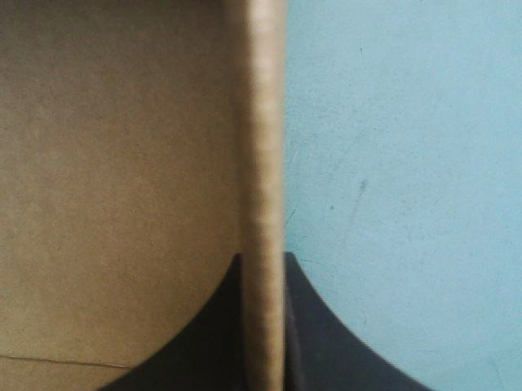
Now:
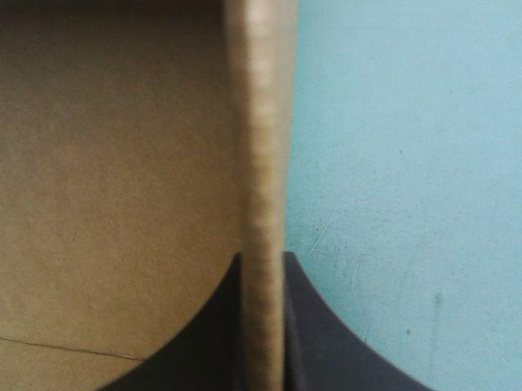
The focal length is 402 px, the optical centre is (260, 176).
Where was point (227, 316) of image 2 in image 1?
on the gripper
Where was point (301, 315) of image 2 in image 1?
on the gripper
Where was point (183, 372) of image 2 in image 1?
on the gripper
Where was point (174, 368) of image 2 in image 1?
on the gripper
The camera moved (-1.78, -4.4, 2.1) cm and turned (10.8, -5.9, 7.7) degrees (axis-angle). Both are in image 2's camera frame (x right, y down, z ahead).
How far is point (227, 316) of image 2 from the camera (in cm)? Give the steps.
Same point in image 1: it moves with the camera, so can't triangulate
Depth by eye ≈ 8.3 cm
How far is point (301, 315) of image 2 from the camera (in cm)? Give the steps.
Same point in image 1: it moves with the camera, so can't triangulate
Depth by eye ≈ 8.4 cm
